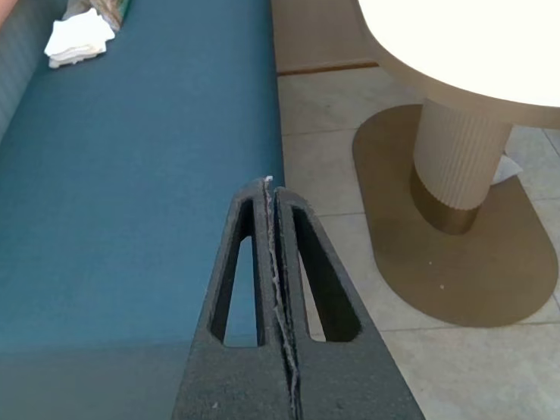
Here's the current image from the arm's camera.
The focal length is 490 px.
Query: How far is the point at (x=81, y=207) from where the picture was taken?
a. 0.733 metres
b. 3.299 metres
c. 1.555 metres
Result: a. 0.733 metres
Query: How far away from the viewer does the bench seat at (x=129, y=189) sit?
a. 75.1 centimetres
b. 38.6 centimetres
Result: a. 75.1 centimetres
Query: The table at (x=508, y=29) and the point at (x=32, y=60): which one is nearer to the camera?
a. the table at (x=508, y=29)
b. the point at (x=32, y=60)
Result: a. the table at (x=508, y=29)
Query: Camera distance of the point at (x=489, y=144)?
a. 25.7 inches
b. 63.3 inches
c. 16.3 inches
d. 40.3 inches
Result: d. 40.3 inches
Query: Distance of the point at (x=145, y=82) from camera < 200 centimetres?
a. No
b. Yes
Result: b. Yes
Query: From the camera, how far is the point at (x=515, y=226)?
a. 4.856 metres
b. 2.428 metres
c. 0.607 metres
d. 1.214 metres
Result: d. 1.214 metres
